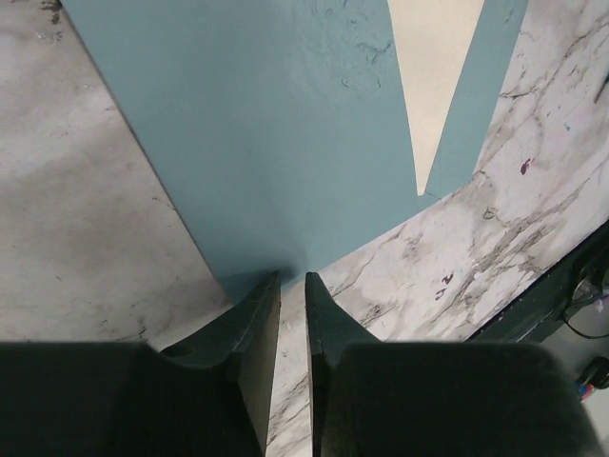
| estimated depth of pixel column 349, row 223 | 6 inches |
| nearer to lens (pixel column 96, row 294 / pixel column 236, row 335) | pixel column 236, row 335 |
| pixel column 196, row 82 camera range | 4 inches |
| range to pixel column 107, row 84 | 4 inches |
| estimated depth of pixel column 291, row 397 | 8 inches |
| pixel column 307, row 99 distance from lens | 5 inches |
